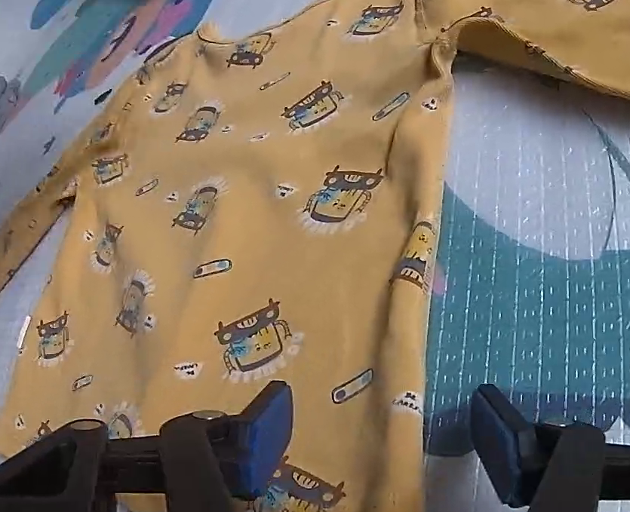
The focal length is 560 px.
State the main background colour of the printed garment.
The garment is mustard yellow.
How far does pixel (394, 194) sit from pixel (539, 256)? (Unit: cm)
About 6.9 centimetres, straight-line.
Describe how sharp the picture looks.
The picture is somewhat soft, with fine details in the prints slightly blurred.
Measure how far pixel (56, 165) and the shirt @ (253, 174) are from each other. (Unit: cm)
Best guess: 27.0 centimetres.
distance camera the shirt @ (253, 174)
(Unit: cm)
It's roughly 28.0 centimetres from the lens.
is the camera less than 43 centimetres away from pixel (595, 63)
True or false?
True.
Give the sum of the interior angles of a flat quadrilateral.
360 degrees
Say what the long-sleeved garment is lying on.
A colourful patterned mat or sheet
